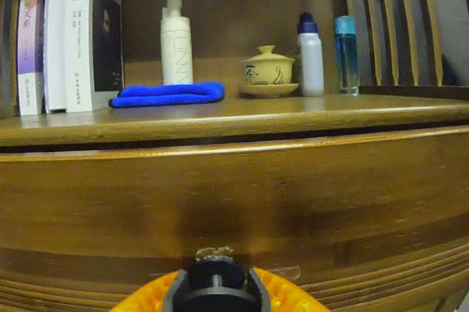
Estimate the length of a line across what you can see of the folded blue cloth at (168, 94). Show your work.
Physical size ≈ 14.4 cm
Edge pixels: (112, 98), (225, 91)
Size in the image = √((225 - 112)² + (98 - 91)²) = 113 px
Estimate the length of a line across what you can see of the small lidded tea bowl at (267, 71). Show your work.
Physical size ≈ 6.8 cm
Edge pixels: (243, 71), (292, 71)
Size in the image = 292 - 243 = 49 px
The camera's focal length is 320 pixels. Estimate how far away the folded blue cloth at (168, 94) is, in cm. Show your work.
Depth = focal length · physical size / size in the image = 320 · 14.4 / 113 = 40.8 cm
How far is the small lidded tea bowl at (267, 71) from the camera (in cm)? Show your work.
Depth = focal length · physical size / size in the image = 320 · 6.8 / 49 = 44.4 cm
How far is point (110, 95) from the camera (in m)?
0.448
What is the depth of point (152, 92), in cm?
39.9
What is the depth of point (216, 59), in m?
0.539
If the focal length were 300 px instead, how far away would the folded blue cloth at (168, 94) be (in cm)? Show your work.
Depth = focal length · physical size / size in the image = 300 · 14.4 / 113 = 38.2 cm
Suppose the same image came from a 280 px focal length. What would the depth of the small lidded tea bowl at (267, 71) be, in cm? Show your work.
Depth = focal length · physical size / size in the image = 280 · 6.8 / 49 = 38.9 cm
